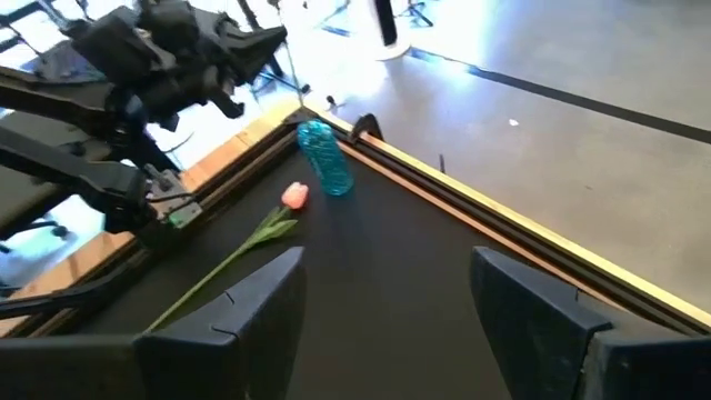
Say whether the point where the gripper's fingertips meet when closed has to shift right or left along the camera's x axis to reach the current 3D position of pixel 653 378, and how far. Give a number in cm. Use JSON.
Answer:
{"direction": "right", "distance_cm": 2.9}

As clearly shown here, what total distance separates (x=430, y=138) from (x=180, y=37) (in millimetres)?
1611

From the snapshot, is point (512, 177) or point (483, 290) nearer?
point (483, 290)

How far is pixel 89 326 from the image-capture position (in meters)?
0.587

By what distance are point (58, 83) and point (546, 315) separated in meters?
0.595

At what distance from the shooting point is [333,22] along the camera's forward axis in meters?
3.120

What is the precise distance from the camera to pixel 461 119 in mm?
1931

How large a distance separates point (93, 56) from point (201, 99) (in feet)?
0.384

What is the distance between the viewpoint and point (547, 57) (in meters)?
2.058

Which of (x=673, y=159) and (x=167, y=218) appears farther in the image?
(x=673, y=159)

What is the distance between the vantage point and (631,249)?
4.154 ft

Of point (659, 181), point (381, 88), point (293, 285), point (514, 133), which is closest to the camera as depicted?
point (293, 285)

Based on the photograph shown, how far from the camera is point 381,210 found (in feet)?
1.893

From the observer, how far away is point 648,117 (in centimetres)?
160.8

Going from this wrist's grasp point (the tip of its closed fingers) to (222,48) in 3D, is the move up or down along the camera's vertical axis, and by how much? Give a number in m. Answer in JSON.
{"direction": "up", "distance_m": 0.197}

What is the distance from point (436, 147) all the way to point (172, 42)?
61.65 inches

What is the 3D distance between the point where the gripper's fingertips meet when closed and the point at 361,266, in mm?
420

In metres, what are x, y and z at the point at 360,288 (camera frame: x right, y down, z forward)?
(-0.004, 0.122, 0.501)

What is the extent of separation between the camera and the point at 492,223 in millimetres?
499

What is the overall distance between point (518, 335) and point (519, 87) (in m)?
2.158

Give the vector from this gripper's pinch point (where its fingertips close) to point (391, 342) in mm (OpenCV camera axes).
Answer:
(24, 156, 333)

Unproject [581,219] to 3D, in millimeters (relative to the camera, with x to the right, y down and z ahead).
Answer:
(842, 74, 1388)

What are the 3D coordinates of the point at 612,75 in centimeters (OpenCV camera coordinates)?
(127.3, -64.0, 183.1)

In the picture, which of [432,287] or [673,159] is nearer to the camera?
[432,287]

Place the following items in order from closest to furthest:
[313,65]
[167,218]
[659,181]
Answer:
1. [167,218]
2. [659,181]
3. [313,65]

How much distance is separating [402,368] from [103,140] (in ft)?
1.600

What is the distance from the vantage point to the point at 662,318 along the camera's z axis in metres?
0.370
